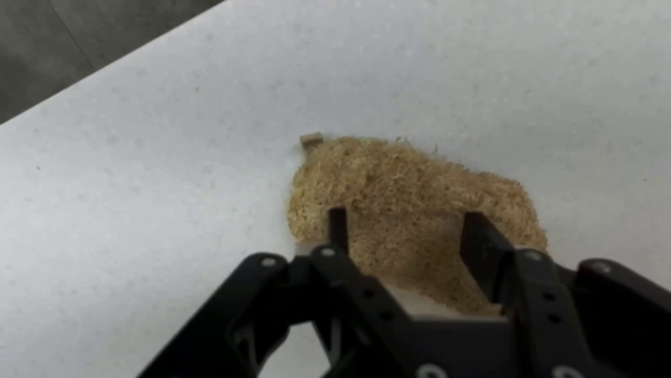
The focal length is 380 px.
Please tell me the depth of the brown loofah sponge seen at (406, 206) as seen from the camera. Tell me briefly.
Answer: 17.8 centimeters, roughly.
